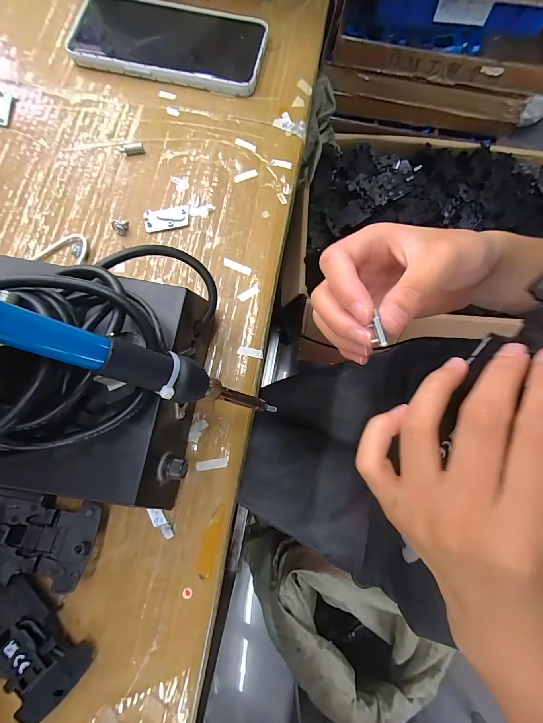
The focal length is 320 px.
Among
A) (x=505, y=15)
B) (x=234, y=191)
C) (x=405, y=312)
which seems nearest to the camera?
(x=405, y=312)

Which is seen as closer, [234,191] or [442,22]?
[234,191]

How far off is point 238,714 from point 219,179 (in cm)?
121.9

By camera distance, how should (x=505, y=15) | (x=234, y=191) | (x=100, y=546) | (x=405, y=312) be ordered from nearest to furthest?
(x=405, y=312) → (x=100, y=546) → (x=234, y=191) → (x=505, y=15)

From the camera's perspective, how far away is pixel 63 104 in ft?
0.891

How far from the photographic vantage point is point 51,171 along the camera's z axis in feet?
0.846

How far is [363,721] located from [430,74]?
1288mm

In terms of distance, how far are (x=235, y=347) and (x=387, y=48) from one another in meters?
0.799

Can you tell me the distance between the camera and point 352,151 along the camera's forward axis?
0.743 m

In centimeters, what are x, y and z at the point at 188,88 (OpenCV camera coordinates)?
(-7.3, -24.0, 27.7)

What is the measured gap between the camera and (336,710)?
58.8 centimetres

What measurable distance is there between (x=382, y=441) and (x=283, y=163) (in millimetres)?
241

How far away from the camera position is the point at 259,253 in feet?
0.810

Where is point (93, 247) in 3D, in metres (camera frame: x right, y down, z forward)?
(-0.138, -0.088, 0.243)

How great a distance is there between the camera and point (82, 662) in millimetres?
180

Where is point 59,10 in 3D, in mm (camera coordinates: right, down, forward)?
(-198, -329, 295)

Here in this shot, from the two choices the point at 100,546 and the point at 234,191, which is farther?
the point at 234,191

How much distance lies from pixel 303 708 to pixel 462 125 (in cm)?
139.7

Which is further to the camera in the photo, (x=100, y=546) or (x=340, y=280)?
(x=100, y=546)

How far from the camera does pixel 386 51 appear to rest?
64.8 cm

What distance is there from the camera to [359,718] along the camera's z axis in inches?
22.82

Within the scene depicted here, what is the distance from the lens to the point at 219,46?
1.022 feet

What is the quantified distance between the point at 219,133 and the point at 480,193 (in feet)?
2.173
